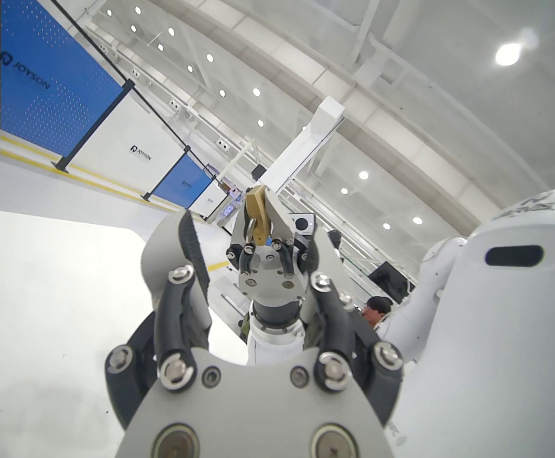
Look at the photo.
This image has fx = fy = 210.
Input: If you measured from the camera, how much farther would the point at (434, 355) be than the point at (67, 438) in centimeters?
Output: My estimate is 7.5 cm.
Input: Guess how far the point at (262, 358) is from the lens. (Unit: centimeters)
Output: Roughly 27.1 cm.
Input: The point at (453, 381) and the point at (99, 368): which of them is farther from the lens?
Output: The point at (99, 368) is farther.
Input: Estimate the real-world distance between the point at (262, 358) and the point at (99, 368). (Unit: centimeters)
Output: It comes to 24.0 cm.
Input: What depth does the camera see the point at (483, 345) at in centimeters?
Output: I'd estimate 21.7 cm.
